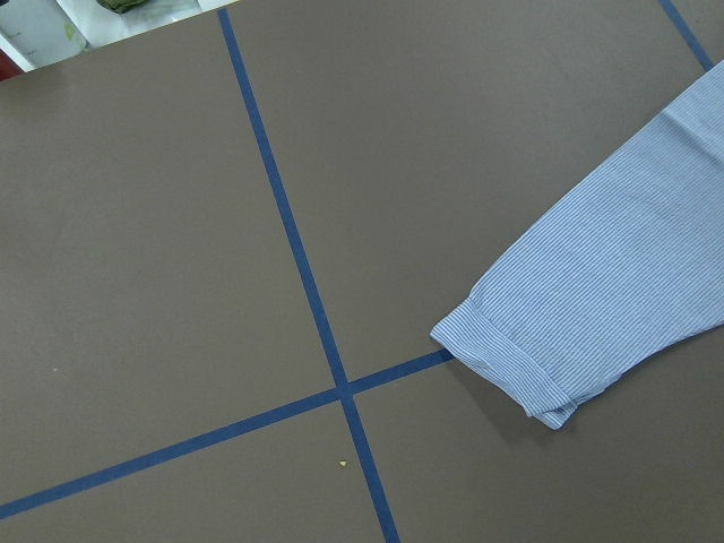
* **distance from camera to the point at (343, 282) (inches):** 17.2
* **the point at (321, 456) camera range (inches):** 15.6
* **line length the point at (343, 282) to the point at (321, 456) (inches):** 5.4
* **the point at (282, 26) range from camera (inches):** 20.3
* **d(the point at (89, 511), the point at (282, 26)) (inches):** 18.0
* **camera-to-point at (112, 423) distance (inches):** 16.3
